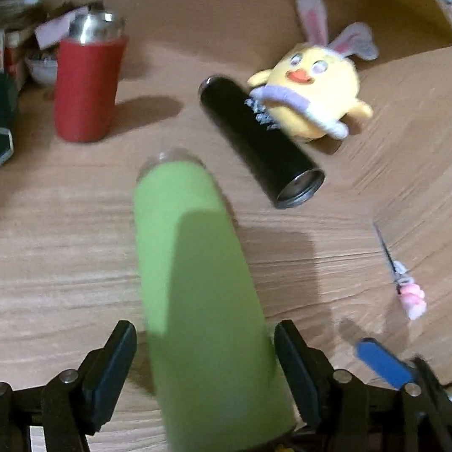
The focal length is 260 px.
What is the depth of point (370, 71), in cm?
29.8
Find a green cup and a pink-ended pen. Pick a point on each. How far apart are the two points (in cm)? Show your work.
Green cup: at (202, 307), depth ~ 11.0 cm
Pink-ended pen: at (402, 282), depth ~ 29.3 cm
Difference in the image plane ~ 28.5 cm
Depth difference = 29.3 - 11.0 = 18.3 cm
Distance = sqrt(difference in the image plane**2 + depth difference**2) = sqrt(28.5**2 + 18.3**2) = 33.9 cm
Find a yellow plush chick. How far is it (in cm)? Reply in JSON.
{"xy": [312, 92], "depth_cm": 30.5}
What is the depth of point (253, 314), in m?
0.119
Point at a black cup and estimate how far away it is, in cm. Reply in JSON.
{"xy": [259, 141], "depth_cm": 24.9}
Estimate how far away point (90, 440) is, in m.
0.109
